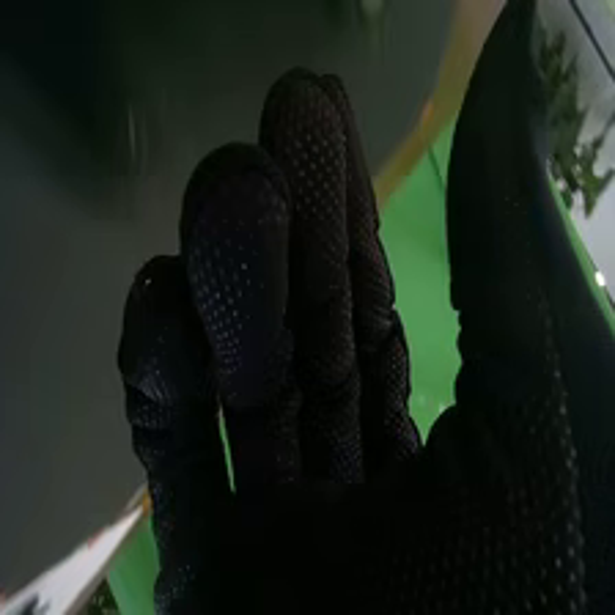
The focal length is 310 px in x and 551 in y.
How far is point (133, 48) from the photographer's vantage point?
0.351ft

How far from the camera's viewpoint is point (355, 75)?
202 millimetres

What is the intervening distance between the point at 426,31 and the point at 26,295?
25.8 cm

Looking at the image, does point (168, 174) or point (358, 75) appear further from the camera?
point (358, 75)

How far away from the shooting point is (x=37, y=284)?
0.124 m

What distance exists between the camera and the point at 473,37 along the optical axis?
0.960ft

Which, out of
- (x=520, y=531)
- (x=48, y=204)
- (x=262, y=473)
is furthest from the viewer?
(x=48, y=204)

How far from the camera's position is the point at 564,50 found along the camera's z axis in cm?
243.0

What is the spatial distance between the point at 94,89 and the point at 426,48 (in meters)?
0.230

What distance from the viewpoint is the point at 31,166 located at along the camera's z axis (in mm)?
102

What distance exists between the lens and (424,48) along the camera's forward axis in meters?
0.242

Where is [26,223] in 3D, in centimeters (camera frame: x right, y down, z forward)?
(-10.2, -1.6, 11.0)

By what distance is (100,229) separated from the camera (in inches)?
5.16

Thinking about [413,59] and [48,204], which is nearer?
[48,204]

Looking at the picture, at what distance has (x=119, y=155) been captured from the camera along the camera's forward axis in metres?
0.121

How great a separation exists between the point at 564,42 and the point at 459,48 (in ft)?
9.858

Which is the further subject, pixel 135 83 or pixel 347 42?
pixel 347 42

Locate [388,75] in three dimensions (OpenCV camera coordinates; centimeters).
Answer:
(5.8, -9.6, 22.9)

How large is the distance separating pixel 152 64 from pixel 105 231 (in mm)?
48

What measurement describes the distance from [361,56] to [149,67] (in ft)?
0.426

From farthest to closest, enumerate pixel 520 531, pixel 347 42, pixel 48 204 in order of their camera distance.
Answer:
pixel 347 42, pixel 48 204, pixel 520 531

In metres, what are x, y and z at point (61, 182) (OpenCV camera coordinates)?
(-0.090, -0.025, 0.112)
